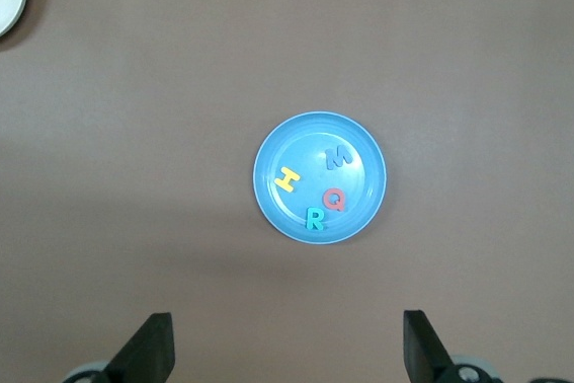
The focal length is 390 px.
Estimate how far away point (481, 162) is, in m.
0.590
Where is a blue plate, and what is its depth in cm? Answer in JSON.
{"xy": [320, 174], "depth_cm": 60.1}
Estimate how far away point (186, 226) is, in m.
0.618
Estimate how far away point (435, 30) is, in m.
0.595
